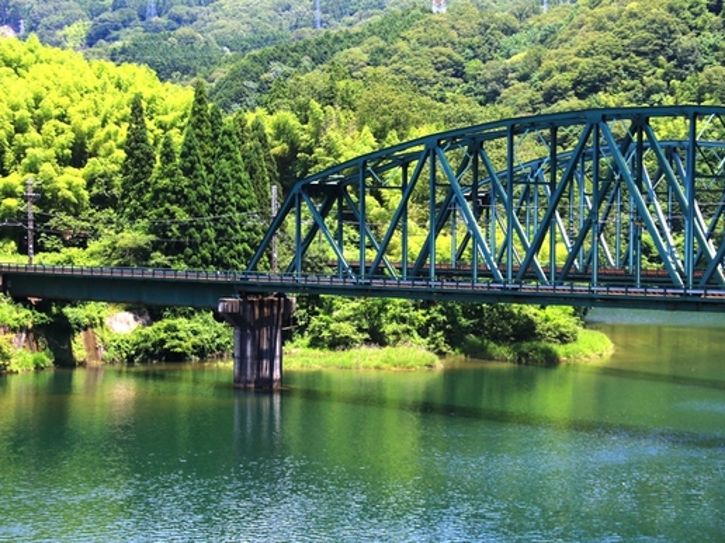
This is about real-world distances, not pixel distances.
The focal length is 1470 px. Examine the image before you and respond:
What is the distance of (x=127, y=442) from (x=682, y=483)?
21984 millimetres

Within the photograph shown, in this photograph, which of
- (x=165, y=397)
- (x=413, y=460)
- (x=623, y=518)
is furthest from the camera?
(x=165, y=397)

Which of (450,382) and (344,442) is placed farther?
(450,382)

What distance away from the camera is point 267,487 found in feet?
169

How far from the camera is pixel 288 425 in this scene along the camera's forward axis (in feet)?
208

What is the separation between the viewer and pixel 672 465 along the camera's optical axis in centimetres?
5390

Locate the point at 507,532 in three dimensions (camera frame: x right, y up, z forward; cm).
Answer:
(446, -801, 4507)

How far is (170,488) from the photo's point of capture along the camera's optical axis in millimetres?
51160

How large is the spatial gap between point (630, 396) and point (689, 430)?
33.9ft

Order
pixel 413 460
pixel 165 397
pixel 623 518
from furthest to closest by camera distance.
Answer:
1. pixel 165 397
2. pixel 413 460
3. pixel 623 518

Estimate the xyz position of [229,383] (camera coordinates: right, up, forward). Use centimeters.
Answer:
(-694, -588, 7731)

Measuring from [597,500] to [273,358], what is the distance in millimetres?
29917

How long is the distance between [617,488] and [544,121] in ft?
78.9

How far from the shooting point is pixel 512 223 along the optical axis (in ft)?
229

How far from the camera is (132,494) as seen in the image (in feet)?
165

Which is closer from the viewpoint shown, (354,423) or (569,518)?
(569,518)

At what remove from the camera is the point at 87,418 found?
64073 millimetres

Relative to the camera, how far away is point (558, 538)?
4440 cm

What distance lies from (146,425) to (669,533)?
2574cm

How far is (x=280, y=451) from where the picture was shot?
190ft

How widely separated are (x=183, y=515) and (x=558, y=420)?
2214 cm

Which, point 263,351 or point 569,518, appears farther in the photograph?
point 263,351

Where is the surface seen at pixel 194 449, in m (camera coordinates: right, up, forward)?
(-6.58, -7.00, 58.04)
